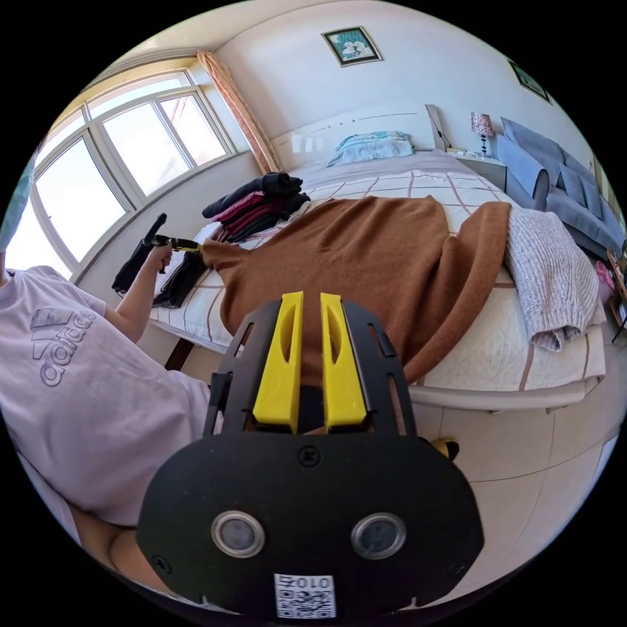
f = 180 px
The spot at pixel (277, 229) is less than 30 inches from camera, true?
Yes
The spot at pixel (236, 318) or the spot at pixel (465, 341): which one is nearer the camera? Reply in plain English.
Of the spot at pixel (236, 318) and the spot at pixel (465, 341), the one in front from the camera's view is the spot at pixel (465, 341).
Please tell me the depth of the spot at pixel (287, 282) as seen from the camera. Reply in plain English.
The spot at pixel (287, 282) has a depth from the camera of 16.7 inches.
